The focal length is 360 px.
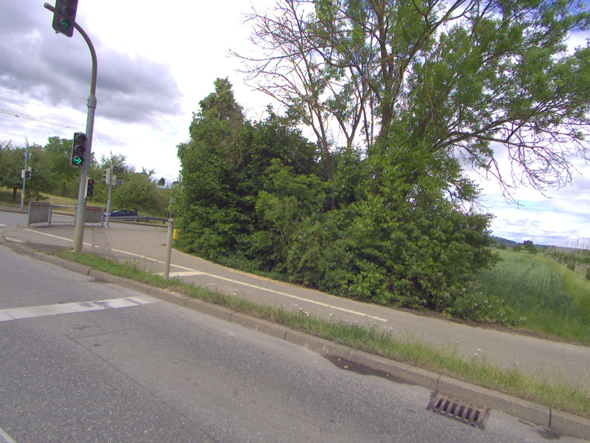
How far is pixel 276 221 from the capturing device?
34.2ft

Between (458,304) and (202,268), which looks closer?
(458,304)

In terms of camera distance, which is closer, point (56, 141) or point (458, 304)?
point (458, 304)

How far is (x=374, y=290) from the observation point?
10.5m

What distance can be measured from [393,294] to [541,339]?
3.59 m

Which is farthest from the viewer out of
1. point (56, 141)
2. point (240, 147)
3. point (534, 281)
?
point (56, 141)

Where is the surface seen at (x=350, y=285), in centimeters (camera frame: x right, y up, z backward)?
(164, -182, -1072)

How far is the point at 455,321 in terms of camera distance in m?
9.14

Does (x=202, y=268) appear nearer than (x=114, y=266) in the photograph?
No

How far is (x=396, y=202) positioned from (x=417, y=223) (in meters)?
1.32

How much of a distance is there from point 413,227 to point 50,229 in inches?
617

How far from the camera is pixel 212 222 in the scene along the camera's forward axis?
1399 cm

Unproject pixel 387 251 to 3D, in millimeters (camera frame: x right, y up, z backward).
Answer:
(2638, -821, -10342)

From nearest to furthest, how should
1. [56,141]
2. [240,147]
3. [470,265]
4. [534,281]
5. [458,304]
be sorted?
[458,304] → [470,265] → [240,147] → [534,281] → [56,141]

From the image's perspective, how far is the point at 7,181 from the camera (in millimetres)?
38055

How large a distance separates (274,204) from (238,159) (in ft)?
12.6

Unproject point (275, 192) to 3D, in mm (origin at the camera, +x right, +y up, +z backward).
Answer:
(-693, 1021, -13216)

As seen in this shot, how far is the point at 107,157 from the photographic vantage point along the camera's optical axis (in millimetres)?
50762

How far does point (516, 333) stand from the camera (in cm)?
871

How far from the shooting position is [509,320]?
9.39 meters

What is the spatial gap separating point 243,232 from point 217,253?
46.4 inches

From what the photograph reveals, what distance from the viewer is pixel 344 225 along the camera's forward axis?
11905mm

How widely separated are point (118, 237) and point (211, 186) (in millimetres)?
6675
